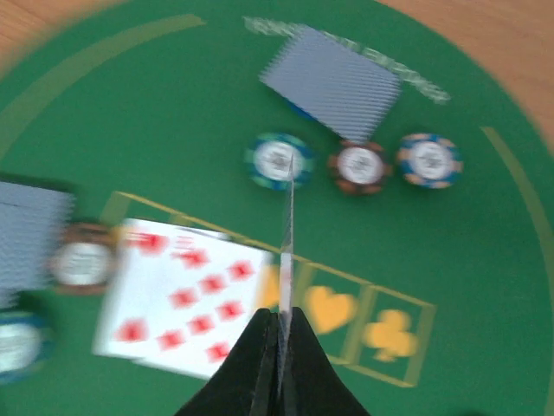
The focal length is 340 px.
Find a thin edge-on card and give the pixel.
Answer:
(286,217)

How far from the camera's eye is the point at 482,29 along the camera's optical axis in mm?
280

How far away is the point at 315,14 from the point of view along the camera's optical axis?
0.889ft

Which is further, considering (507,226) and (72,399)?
(507,226)

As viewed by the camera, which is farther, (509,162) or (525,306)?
(509,162)

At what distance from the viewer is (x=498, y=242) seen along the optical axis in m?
0.245

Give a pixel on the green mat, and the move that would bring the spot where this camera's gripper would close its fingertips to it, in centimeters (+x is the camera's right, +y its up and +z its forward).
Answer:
(173,130), offset (-7.6, 8.9, 15.0)

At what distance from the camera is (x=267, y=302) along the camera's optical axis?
226mm

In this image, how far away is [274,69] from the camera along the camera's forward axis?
25.4 centimetres

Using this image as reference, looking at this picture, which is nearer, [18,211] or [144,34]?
[18,211]

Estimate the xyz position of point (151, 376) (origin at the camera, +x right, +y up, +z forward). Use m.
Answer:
(-0.079, -0.107, 0.212)

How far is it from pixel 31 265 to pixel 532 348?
0.337 meters

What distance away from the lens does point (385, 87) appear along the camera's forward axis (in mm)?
257

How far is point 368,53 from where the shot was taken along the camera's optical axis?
0.877 ft

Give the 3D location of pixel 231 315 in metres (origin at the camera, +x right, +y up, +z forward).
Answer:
(-0.030, -0.071, 0.222)

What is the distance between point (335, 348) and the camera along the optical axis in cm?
22.3

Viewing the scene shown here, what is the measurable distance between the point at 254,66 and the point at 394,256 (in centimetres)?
17.5
